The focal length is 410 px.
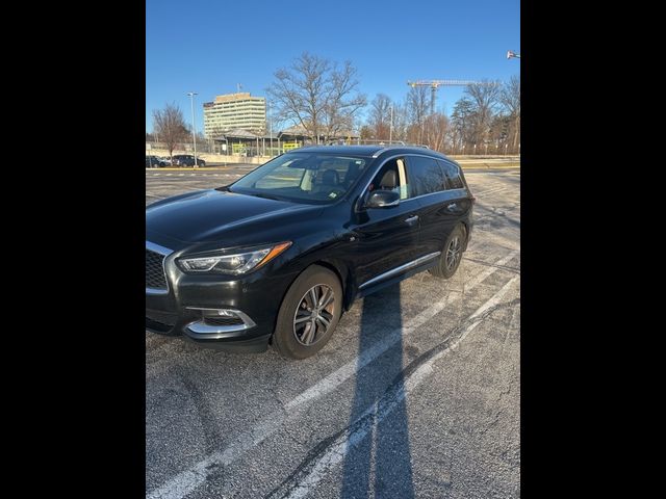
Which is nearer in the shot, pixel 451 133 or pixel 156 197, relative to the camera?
pixel 156 197

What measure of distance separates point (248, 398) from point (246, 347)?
1.14 feet

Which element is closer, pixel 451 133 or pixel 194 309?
pixel 194 309

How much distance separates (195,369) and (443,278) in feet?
11.9

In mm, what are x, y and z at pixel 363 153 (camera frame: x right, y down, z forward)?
(335, -1049, 4449)

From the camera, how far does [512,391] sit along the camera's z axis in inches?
121

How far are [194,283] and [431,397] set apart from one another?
1852 mm

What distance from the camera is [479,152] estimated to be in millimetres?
75938

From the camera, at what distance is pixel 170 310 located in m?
2.83

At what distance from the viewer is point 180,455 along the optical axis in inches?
90.3

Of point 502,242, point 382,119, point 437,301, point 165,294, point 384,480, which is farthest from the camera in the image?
point 382,119

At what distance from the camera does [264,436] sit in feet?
8.12

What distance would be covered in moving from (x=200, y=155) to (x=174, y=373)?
6637 centimetres

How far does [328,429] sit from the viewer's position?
2.54m

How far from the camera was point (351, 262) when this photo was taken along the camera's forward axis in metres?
3.60

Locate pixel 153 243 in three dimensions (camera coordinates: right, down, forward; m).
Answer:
(-1.29, -0.04, 2.94)

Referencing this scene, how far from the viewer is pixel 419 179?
4.83 metres

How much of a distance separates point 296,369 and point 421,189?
2642 millimetres

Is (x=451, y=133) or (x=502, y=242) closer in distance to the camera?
(x=502, y=242)

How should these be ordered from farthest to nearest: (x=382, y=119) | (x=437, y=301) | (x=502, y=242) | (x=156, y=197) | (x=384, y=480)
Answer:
(x=382, y=119)
(x=156, y=197)
(x=502, y=242)
(x=437, y=301)
(x=384, y=480)

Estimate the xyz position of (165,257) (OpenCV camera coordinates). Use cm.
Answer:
(-116, 5, 284)

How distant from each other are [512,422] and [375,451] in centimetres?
100

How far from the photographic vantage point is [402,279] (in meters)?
4.43
